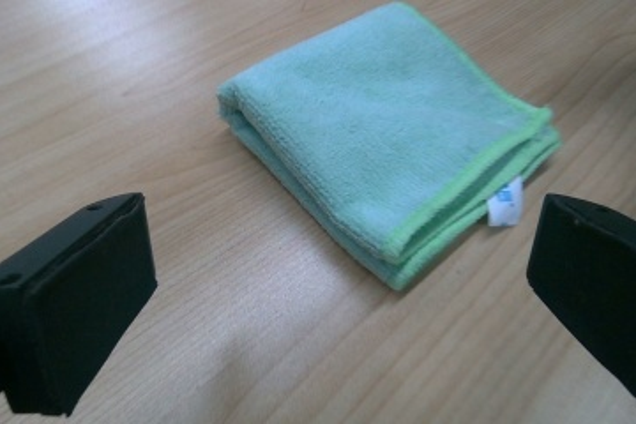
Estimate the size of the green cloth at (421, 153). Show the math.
True size ~ 11.5 cm
Opposite edges: (313, 39), (481, 216)
Size in the image = sqrt((481 - 313)**2 + (216 - 39)**2) = 244 px
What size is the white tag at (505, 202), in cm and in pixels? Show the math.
True size ~ 1.7 cm
Opposite edges: (505, 186), (505, 225)
Size in the image = 225 - 186 = 39 px
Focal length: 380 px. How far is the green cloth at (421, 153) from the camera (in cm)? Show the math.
Depth = focal length * true size / size in the image = 380 * 11.5 / 244 = 17.9 cm
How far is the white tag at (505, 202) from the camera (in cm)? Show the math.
Depth = focal length * true size / size in the image = 380 * 1.7 / 39 = 16.6 cm
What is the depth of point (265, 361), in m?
0.143
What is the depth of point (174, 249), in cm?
16.3
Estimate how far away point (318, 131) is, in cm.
16.1
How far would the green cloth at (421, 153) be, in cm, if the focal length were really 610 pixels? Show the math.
Depth = focal length * true size / size in the image = 610 * 11.5 / 244 = 28.8 cm
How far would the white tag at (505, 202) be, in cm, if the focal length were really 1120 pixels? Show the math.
Depth = focal length * true size / size in the image = 1120 * 1.7 / 39 = 48.8 cm
